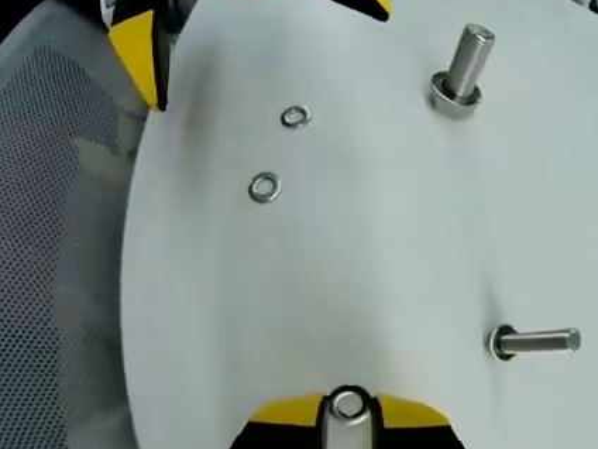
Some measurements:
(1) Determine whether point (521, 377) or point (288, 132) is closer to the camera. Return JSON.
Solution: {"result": "point (521, 377)"}
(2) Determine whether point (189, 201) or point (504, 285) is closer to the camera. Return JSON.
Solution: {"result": "point (504, 285)"}
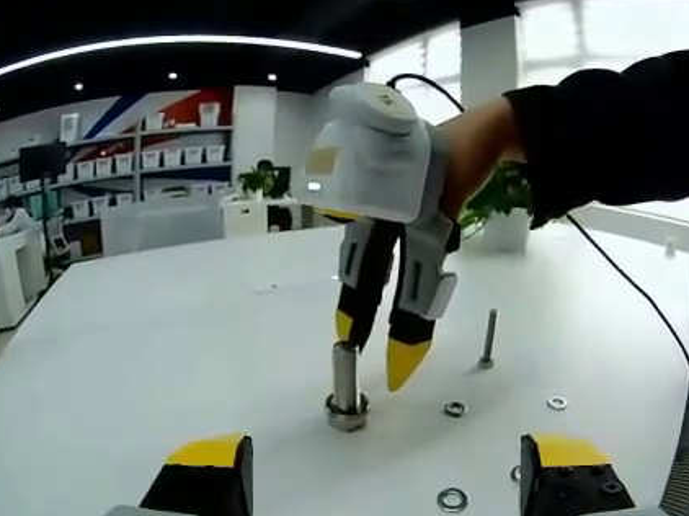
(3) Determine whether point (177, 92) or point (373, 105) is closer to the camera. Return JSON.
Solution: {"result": "point (373, 105)"}
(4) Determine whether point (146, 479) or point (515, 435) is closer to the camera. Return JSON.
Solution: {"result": "point (146, 479)"}
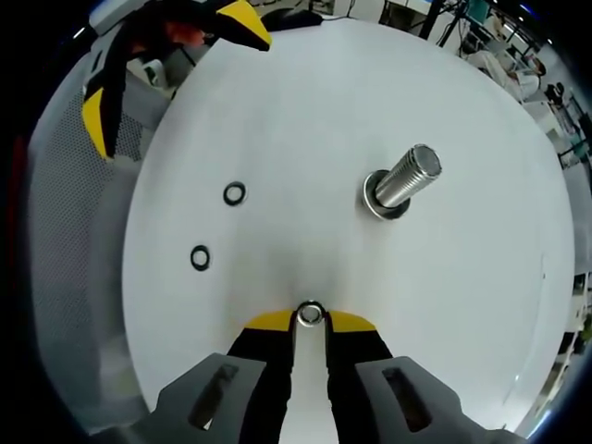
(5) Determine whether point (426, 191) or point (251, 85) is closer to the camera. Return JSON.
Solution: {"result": "point (426, 191)"}
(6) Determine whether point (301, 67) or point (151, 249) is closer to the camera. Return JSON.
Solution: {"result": "point (151, 249)"}
